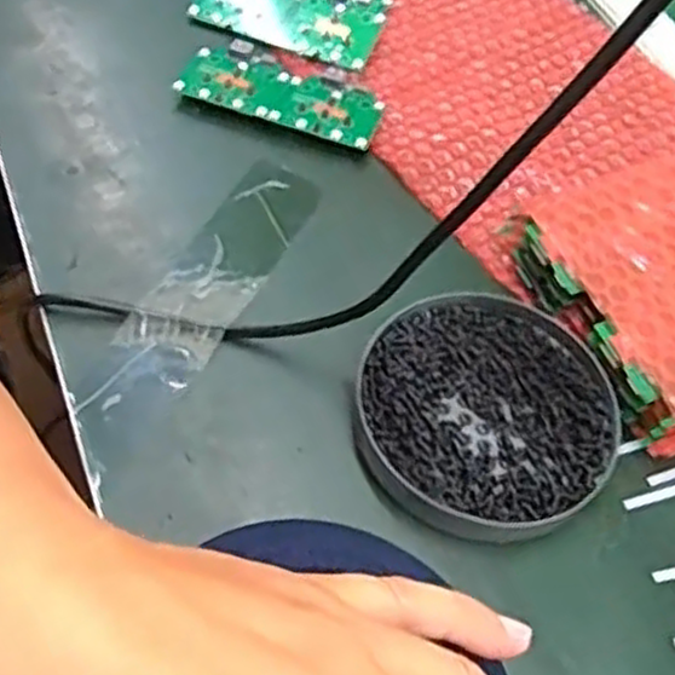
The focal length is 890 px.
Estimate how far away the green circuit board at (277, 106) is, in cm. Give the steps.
Endpoints: (184, 68), (379, 127)
True span ≈ 11.9 cm
Span in pixels = sqrt((379 - 184)^2 + (127 - 68)^2) = 204 px
Depth = focal length * true span / span in pixels = 890 * 11.9 / 204 = 51.9 cm
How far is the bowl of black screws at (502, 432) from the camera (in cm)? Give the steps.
Endpoints: (352, 418), (621, 418)
True span ≈ 12.1 cm
Span in pixels = 621 - 352 = 269 px
Depth = focal length * true span / span in pixels = 890 * 12.1 / 269 = 40.0 cm
